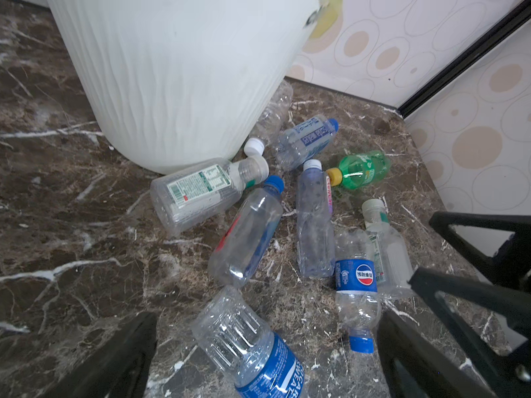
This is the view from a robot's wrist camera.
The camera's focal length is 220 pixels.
Consider two claims. First: the white cap at column 254, row 147 is farther from the lens than the Pocari Sweat bottle at column 245, row 349. Second: the Pocari Sweat bottle at column 245, row 349 is farther from the lens than the white cap at column 254, row 147. Which one is correct, the second claim or the first claim?
1. the second claim 2. the first claim
2
If paint floods the photo upward from the bottom, does the white cap at column 254, row 147 stay clear of it longer than the Pocari Sweat bottle at column 245, row 349?
1. no 2. yes
2
If the camera focused exactly on the Pocari Sweat bottle at column 245, row 349, would the white cap at column 254, row 147 be blurred because it lies in front of the focus or behind the focus?
1. in front of the focus 2. behind the focus
2
